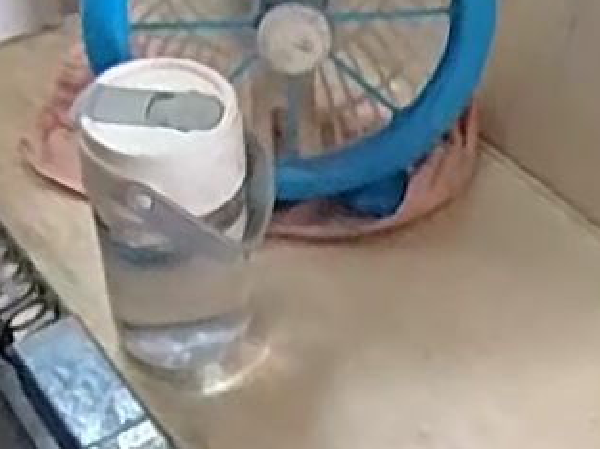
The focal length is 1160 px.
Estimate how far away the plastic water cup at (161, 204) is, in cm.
60.7
